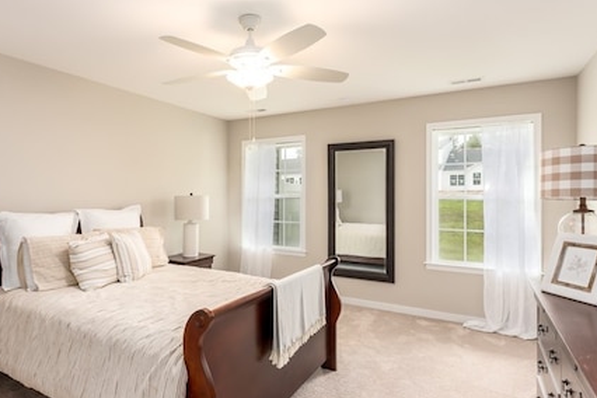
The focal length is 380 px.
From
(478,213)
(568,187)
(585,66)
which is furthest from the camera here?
(478,213)

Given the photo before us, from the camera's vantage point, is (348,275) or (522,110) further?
(348,275)

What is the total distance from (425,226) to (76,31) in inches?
154

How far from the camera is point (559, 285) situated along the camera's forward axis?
1978mm

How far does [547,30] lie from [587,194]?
141 centimetres

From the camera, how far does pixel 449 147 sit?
4561 millimetres

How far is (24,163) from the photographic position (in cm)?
296

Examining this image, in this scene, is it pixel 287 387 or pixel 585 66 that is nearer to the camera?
pixel 287 387

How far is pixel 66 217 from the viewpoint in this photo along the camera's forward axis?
3.01m

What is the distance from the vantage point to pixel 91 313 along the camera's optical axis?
6.67 ft

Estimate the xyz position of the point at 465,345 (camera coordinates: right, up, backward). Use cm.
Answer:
(152, -137, -373)

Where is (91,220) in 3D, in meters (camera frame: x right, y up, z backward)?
(-1.87, -0.20, -3.18)

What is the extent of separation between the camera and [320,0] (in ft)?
7.45

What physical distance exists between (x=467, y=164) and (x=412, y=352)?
2167 mm

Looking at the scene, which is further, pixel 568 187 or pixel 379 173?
pixel 379 173

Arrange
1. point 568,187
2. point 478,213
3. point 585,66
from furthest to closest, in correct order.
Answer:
point 478,213 > point 585,66 > point 568,187

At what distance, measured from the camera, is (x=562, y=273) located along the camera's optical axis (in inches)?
78.8

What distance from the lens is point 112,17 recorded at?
2.32 meters

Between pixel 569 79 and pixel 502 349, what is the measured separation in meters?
2.64

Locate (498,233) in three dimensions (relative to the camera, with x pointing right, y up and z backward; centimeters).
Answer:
(202, -36, -424)

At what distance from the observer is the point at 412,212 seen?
182 inches

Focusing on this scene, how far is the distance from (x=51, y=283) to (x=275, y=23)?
2359mm

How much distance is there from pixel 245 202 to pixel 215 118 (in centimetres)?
131
